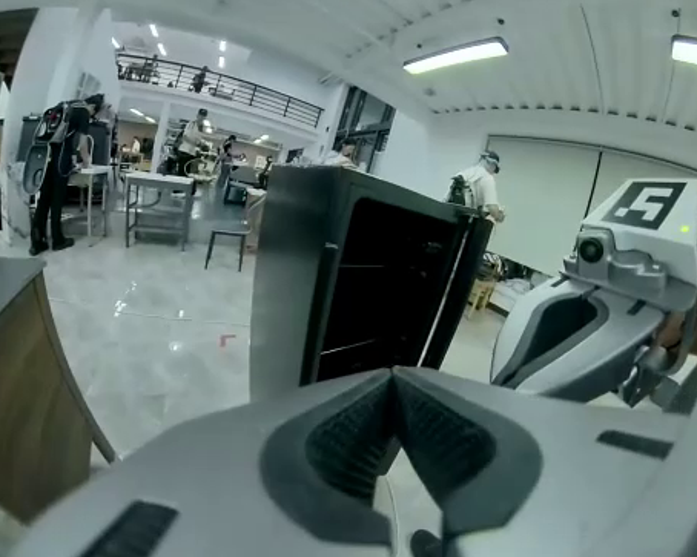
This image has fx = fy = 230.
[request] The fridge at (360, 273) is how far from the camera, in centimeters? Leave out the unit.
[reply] 53.0
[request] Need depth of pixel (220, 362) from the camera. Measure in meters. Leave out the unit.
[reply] 1.236
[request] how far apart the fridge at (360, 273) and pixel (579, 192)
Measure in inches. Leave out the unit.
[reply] 134.0
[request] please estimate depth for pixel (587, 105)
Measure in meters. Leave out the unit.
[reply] 1.408
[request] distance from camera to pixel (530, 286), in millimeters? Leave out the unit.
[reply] 2616
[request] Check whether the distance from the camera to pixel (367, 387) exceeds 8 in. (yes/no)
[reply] No.
